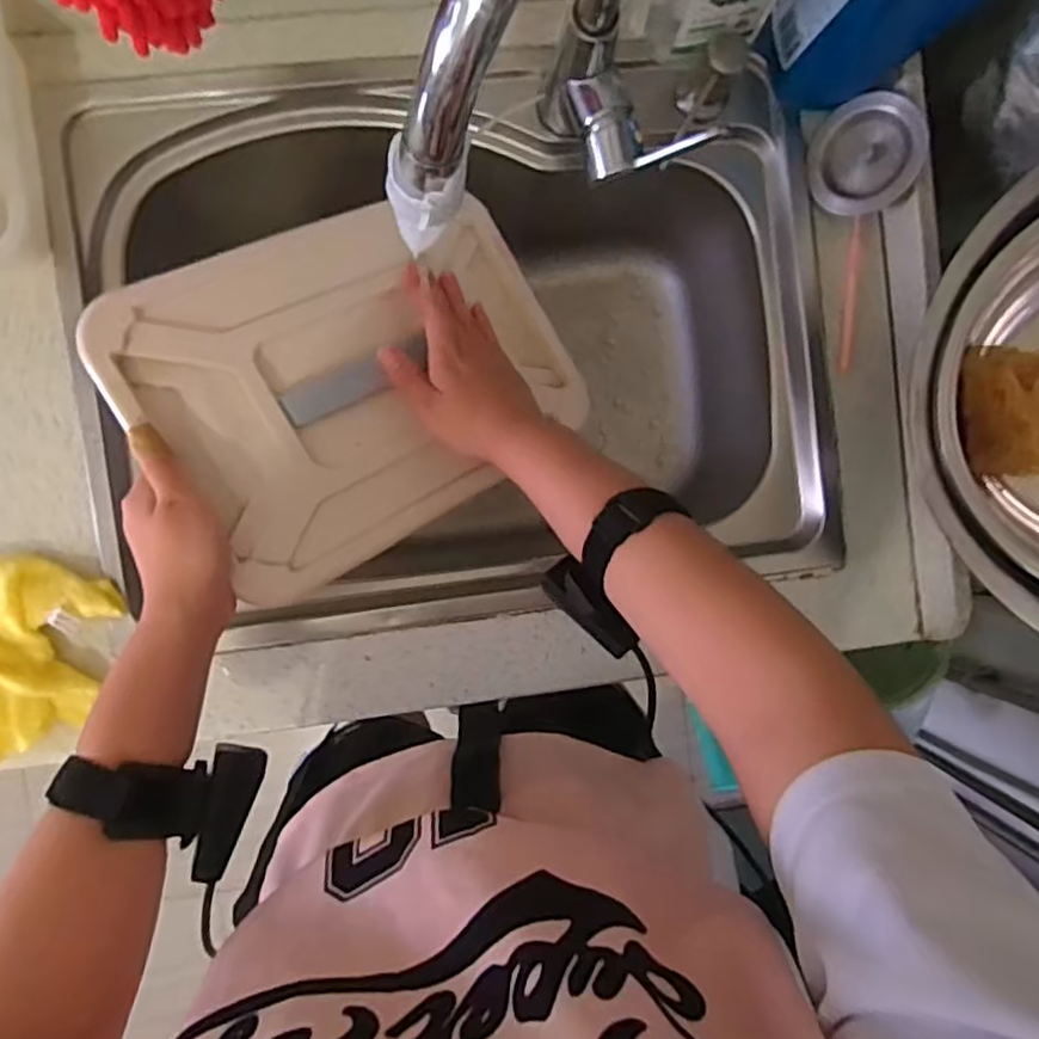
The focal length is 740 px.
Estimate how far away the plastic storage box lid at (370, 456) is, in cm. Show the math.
Edges: (122, 428), (490, 212)
Real size ≈ 29.1 cm
Apparent size = √((490 − 122)² + (428 − 212)²) = 427 px
Distance from the camera = focal length × real size ÷ apparent size = 740 × 29.1 ÷ 427 = 50.4 cm
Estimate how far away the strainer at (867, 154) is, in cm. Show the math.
Edges: (869, 92), (869, 214)
Real size ≈ 9.3 cm
Apparent size = 214 − 92 = 122 px
Distance from the camera = focal length × real size ÷ apparent size = 740 × 9.3 ÷ 122 = 56.4 cm
